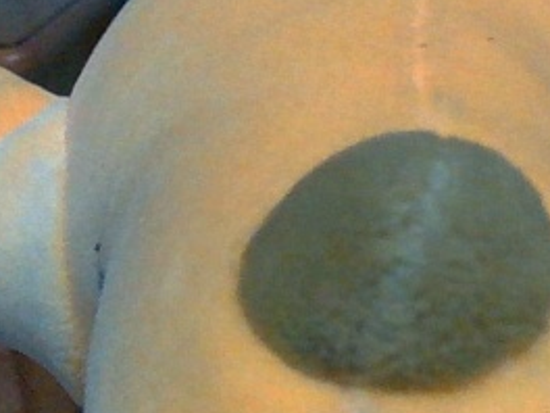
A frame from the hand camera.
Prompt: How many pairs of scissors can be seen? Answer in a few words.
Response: none

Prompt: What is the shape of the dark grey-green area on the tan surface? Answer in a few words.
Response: a rounded oval

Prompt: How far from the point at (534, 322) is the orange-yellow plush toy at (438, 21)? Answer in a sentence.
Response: In the real scene, the orange-yellow plush toy at (438, 21) and the point at (534, 322) are separated by 3.5 cm, point to point.

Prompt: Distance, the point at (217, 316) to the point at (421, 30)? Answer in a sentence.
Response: The actual distance between the point at (217, 316) and the point at (421, 30) is close to 3.6 cm.

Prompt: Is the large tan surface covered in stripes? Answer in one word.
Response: no

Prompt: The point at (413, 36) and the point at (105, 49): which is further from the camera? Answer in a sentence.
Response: Of the point at (413, 36) and the point at (105, 49), the more remote from the camera is the point at (105, 49).

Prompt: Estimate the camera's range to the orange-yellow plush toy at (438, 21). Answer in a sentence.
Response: The orange-yellow plush toy at (438, 21) has a depth from the camera of 7.9 cm.

